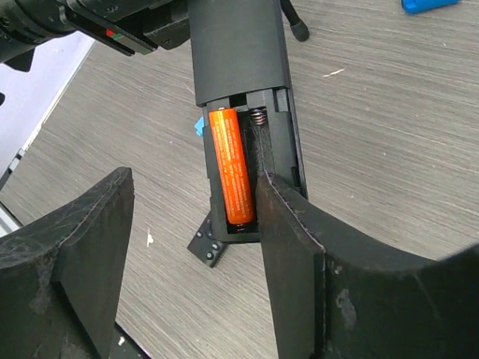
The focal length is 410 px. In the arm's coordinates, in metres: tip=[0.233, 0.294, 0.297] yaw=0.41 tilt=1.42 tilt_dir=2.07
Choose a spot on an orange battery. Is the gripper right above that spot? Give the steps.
Orange battery: at (224, 120)
Where the gripper would land: (200, 186)
Error right in the image ≈ 0.016 m
Error up in the image ≈ 0.019 m
Image right, in the arm's axes = (cos(yaw), sin(yaw)) = (cos(0.41), sin(0.41)) = (0.917, 0.399)
Image up, in the arm's axes = (-sin(yaw), cos(yaw)) = (-0.399, 0.917)
Move = error right * image right + error up * image up = 0.016 * (0.917, 0.399) + 0.019 * (-0.399, 0.917) = (0.007, 0.024) m
Target = tip + move = (0.233, 0.294) + (0.007, 0.024) = (0.240, 0.318) m
Length of the move = sqrt(0.007^2 + 0.024^2) = 0.025 m
Lined up (within 0.02 m)? 0.025 >= 0.02, so no
